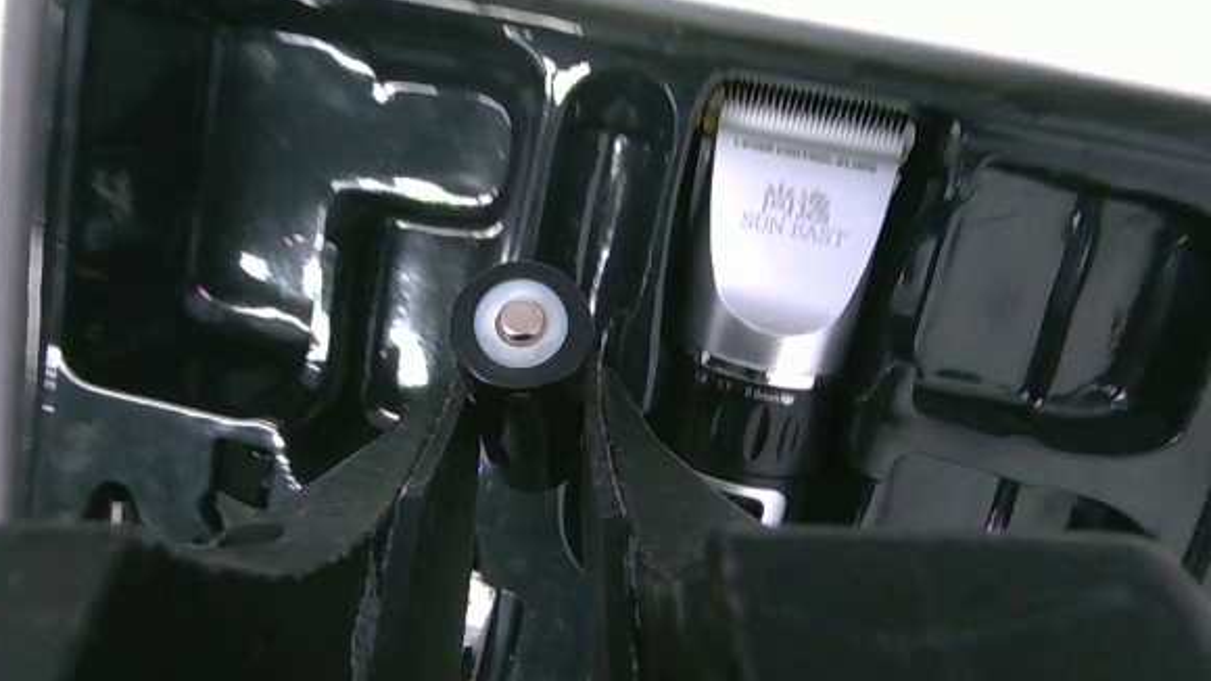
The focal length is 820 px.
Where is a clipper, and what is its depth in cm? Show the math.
Pixel: (800, 159)
Edges: (691, 273), (853, 320)
Span in the image = √((853 - 691)² + (320 - 273)²) = 169 px
Actual span ≈ 3.4 cm
Depth = focal length · actual span / span in the image = 820 · 3.4 / 169 = 16.5 cm
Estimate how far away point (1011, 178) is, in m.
0.159
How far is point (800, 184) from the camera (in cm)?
16.9
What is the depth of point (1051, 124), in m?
0.157
